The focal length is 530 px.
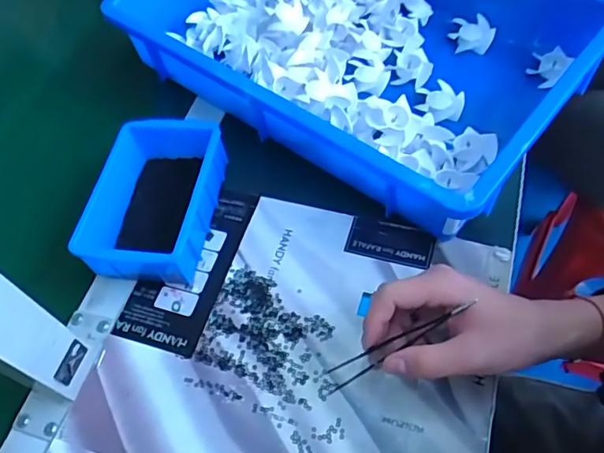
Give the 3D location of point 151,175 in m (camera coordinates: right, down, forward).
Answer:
(-0.147, -0.050, 0.520)

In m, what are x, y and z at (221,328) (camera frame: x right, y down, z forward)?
(-0.064, 0.082, 0.429)

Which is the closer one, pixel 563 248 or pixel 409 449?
pixel 409 449

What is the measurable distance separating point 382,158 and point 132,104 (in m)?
0.889

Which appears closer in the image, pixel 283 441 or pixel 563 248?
pixel 283 441

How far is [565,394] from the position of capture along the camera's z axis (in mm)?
526

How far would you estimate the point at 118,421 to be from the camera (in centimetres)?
39.8

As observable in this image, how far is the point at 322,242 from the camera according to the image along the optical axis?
0.467m

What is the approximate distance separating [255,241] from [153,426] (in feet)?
0.557

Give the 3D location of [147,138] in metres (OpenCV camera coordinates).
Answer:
(-0.145, -0.082, 0.497)

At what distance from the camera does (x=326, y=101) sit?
483 millimetres

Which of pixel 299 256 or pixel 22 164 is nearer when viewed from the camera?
pixel 299 256

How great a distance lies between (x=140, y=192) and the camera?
0.508m

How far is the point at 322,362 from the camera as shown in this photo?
1.336ft

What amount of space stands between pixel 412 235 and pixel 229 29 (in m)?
0.303

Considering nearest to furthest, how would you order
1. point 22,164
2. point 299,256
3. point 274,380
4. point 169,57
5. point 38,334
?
point 38,334 < point 274,380 < point 299,256 < point 169,57 < point 22,164

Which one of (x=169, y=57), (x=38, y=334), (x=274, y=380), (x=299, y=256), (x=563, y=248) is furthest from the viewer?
(x=563, y=248)

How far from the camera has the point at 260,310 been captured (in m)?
0.436

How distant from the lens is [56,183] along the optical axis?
1.269 meters

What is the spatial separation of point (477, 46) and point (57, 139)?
96.3 centimetres

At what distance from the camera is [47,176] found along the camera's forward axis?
1250mm

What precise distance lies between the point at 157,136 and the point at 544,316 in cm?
35.9

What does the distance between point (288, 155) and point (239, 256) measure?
0.116 metres
